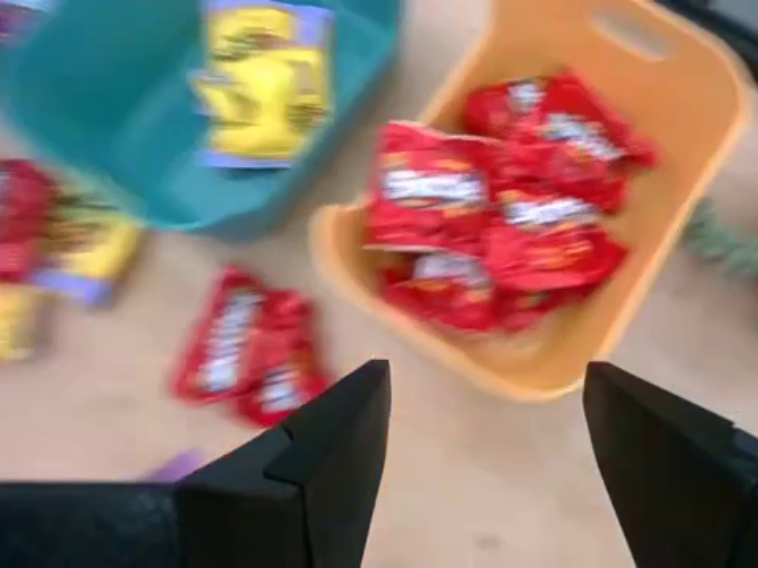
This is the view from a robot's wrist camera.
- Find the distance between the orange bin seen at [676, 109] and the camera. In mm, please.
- Approx. 286 millimeters
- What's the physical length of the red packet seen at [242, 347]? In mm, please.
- Approx. 74 millimeters
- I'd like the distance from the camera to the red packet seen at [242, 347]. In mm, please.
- Approx. 280 millimeters
